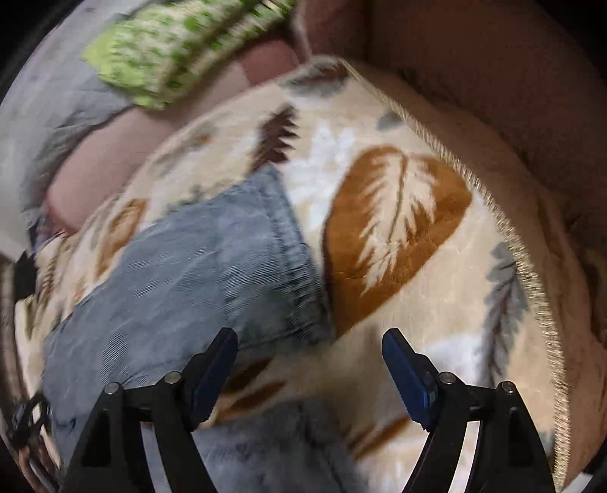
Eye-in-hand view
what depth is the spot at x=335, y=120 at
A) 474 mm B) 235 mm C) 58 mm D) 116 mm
B

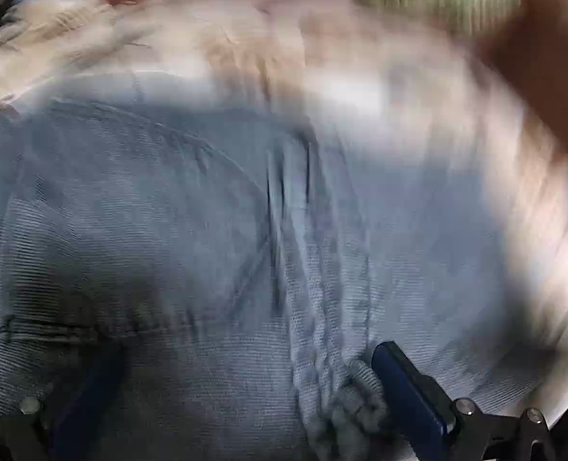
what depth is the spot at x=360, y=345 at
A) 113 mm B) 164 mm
A

